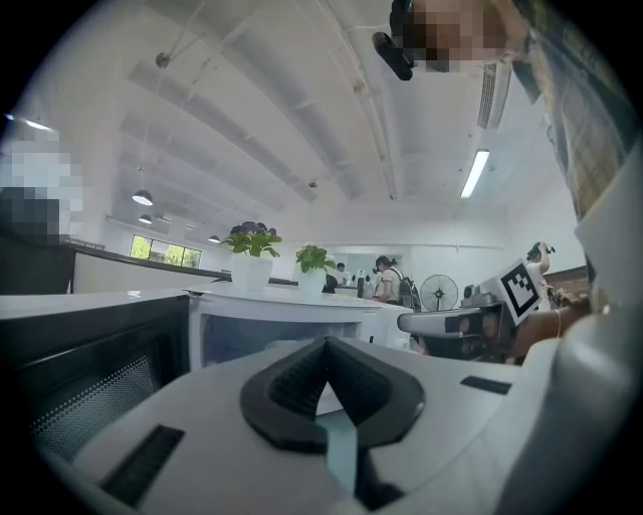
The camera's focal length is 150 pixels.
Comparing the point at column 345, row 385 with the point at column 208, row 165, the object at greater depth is the point at column 208, row 165.
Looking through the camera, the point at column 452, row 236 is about 3.0 metres away.
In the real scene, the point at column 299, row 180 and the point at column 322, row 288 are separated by 4.0 metres, point to point.
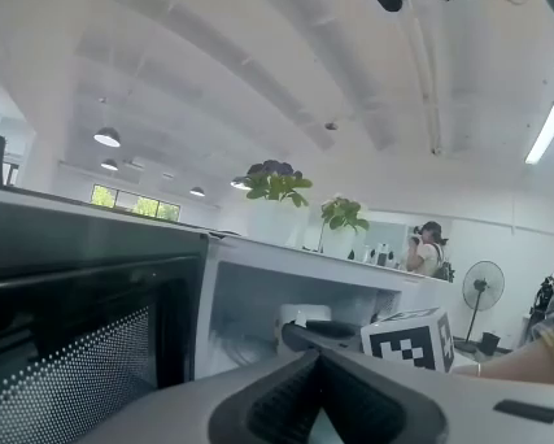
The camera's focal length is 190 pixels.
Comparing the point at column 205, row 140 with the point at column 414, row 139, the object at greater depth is the point at column 205, row 140.
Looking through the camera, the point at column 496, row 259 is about 2.0 metres away.
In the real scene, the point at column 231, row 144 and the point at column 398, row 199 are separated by 4.1 metres, point to point.
